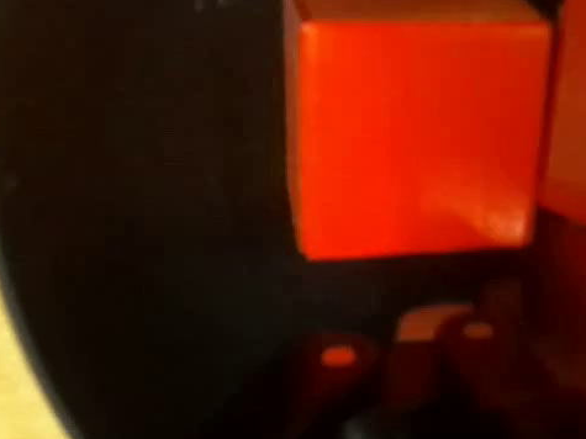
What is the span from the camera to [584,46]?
0.124 meters

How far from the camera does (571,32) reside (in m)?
0.125

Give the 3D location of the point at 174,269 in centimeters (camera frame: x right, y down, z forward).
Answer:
(-1.7, 0.7, 14.2)

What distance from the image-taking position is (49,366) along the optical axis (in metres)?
0.122

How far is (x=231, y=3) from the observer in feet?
0.447

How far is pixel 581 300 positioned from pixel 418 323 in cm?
2.9

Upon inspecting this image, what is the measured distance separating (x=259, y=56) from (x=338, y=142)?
0.024 metres

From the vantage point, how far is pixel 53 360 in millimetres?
123

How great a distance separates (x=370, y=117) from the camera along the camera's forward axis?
12.8 cm

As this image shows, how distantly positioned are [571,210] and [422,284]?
1.64 inches

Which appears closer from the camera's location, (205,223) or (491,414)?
(491,414)

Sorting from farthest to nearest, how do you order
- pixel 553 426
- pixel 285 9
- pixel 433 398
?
pixel 285 9
pixel 433 398
pixel 553 426

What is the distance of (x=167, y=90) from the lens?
13.3cm

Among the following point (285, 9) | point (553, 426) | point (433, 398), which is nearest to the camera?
point (553, 426)

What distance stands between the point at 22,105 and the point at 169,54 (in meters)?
0.026

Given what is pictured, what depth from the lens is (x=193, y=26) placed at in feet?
0.435

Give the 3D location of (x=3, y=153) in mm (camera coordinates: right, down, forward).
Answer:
(-32, -7, 111)

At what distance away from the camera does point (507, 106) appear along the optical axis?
130mm

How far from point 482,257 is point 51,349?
0.073 metres

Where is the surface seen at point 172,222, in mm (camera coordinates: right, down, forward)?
(-17, 0, 140)

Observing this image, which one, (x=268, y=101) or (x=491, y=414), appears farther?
(x=268, y=101)

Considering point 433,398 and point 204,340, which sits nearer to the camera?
point 433,398
